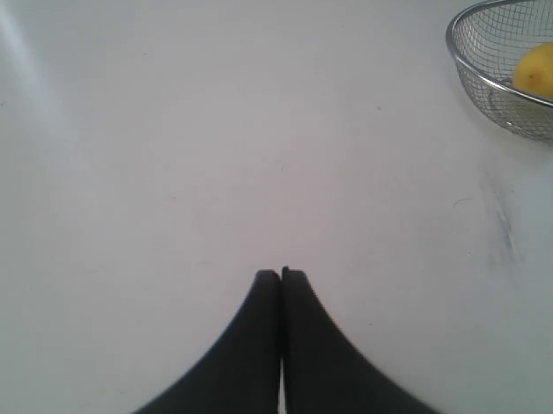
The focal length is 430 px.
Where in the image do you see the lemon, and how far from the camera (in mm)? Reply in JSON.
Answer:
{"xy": [539, 69], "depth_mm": 344}

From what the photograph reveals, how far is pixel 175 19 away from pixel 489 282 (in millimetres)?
494

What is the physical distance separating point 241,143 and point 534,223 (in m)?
0.226

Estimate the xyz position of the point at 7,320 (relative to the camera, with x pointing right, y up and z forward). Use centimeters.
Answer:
(-15.3, -6.4, 25.1)

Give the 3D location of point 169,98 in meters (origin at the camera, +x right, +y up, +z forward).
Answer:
(-0.105, 0.107, 0.423)

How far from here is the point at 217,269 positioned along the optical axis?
27.4cm

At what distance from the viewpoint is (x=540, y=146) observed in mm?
357

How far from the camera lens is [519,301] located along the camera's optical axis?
256mm

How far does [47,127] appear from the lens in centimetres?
39.1

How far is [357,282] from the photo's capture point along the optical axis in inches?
10.47

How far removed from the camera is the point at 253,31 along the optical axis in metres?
0.534

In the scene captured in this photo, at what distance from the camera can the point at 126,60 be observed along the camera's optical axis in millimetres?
484

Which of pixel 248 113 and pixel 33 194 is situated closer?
pixel 33 194

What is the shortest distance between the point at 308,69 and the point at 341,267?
262 millimetres

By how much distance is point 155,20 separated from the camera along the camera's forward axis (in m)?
0.564

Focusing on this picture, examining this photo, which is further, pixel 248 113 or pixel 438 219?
pixel 248 113

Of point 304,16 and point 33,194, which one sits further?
point 304,16
